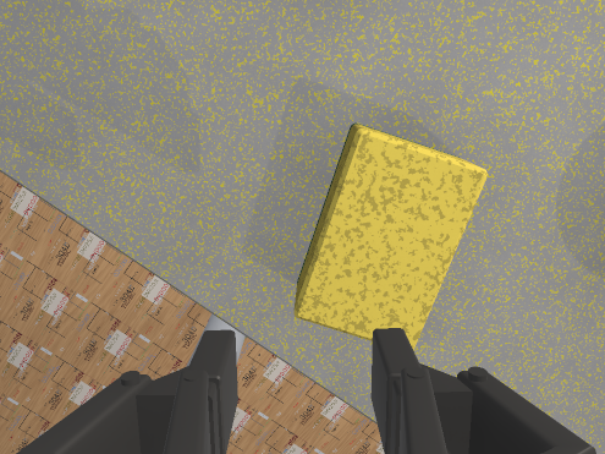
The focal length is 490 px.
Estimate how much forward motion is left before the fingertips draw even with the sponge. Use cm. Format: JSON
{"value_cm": 6.6}
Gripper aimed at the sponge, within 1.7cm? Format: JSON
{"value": false}
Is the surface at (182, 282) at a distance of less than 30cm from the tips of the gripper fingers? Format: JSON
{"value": true}
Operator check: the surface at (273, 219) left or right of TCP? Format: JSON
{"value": "left"}
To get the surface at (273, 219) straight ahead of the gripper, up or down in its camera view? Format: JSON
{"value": "up"}
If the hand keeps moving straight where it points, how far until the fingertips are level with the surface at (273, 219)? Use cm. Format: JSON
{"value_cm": 10.8}
